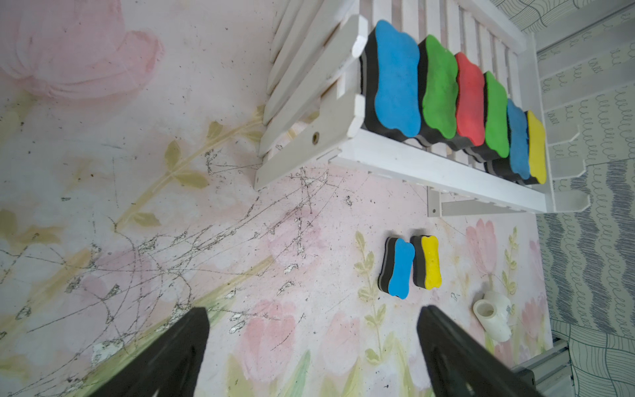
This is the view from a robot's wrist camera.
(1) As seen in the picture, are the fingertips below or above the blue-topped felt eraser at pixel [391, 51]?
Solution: below
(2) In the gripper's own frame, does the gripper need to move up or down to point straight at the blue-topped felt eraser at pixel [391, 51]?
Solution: up
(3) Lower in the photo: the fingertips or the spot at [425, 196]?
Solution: the fingertips
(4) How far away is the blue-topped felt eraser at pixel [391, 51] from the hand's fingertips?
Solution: 6.0 inches
